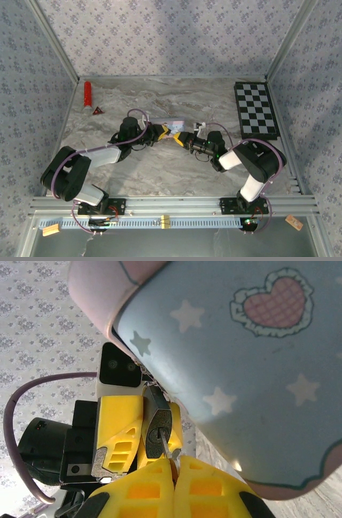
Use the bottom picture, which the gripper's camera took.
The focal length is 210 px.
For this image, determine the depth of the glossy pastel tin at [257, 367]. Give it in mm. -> 45
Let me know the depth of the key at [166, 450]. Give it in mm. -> 110
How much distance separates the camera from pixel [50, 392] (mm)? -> 689
